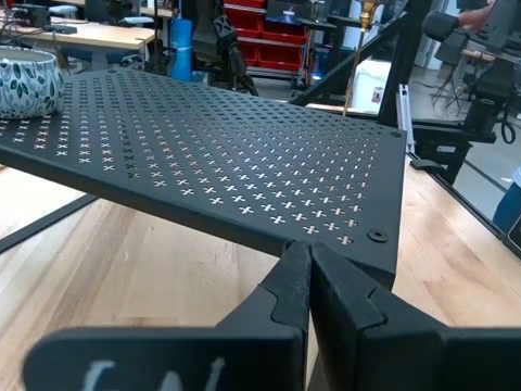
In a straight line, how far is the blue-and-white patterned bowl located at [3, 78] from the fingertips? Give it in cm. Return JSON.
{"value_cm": 22.0}

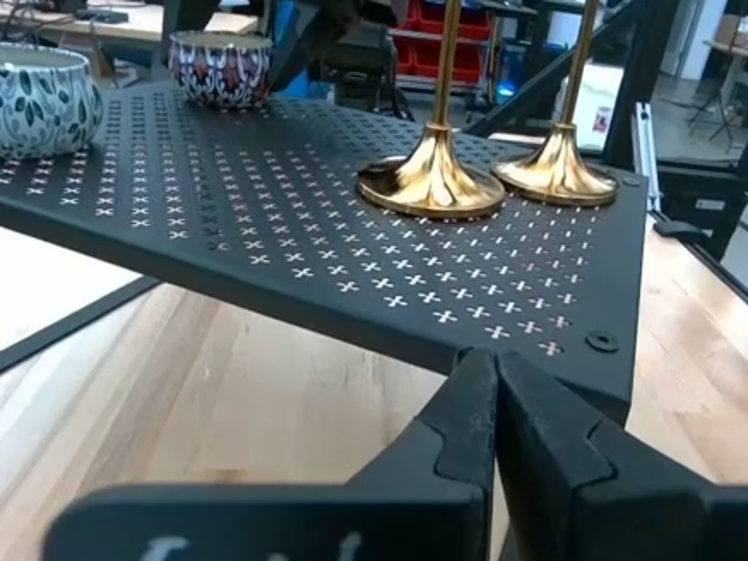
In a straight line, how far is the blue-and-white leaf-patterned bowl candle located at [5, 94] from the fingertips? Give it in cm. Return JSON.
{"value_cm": 22.2}

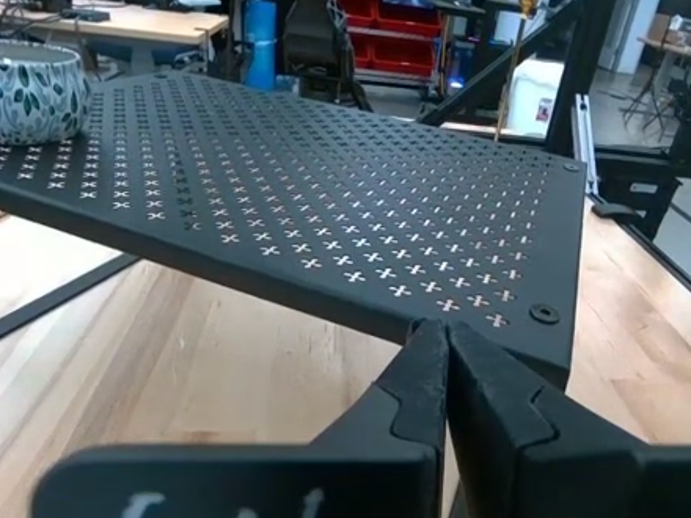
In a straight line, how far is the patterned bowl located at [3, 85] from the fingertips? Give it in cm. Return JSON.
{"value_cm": 22.0}

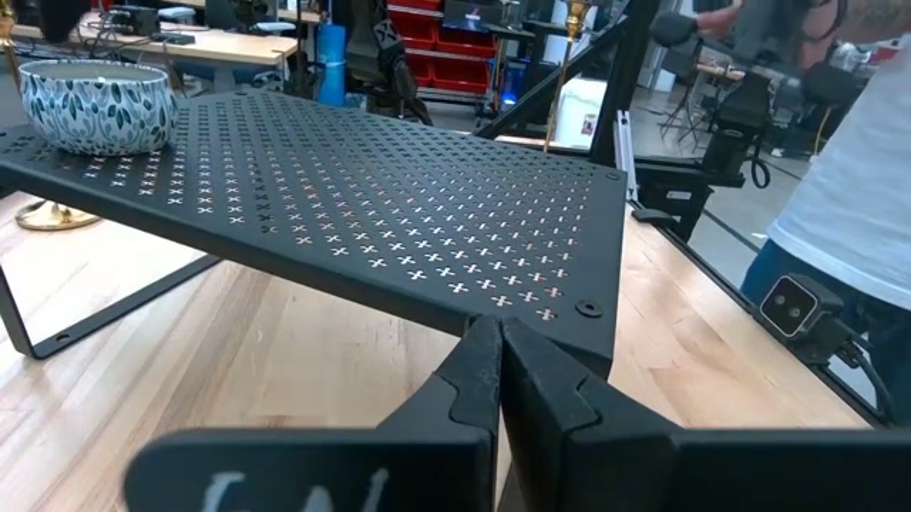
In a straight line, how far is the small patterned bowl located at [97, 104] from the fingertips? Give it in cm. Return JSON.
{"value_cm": 22.0}

